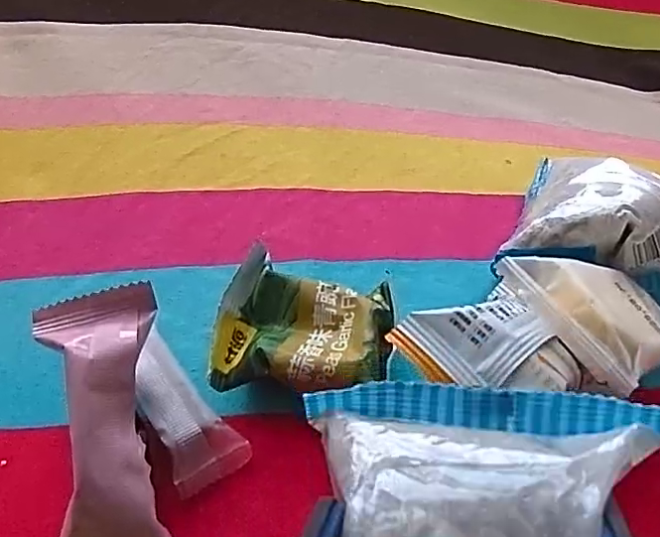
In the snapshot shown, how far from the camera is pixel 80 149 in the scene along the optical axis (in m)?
0.265

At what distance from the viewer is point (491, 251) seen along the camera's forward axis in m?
0.242

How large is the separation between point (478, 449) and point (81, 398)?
0.100 meters

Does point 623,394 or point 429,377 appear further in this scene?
point 429,377

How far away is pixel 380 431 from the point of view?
4.73 inches

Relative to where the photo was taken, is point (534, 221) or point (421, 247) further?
point (421, 247)

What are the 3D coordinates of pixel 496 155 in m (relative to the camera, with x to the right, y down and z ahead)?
(0.081, -0.058, 0.293)

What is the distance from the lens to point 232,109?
11.47 inches

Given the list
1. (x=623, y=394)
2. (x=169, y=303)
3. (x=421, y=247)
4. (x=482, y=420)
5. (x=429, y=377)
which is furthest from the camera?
(x=421, y=247)

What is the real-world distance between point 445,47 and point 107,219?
0.739 feet

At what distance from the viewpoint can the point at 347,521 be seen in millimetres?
105

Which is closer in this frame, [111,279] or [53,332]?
[53,332]

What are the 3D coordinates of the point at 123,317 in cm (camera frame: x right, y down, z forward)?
(-5.8, 1.2, 16.4)

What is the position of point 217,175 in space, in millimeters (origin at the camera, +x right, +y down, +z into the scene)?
(-50, -41, 262)

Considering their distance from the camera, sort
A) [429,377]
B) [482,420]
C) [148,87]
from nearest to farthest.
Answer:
[482,420], [429,377], [148,87]

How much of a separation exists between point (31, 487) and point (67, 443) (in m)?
0.019

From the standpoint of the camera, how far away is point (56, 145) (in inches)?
10.43

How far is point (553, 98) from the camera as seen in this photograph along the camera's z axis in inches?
13.42

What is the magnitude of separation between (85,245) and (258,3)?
0.193m

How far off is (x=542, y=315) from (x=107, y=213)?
176 mm

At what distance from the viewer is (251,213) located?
0.814ft

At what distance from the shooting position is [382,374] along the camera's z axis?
17.5 centimetres

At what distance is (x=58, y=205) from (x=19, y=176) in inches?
1.23
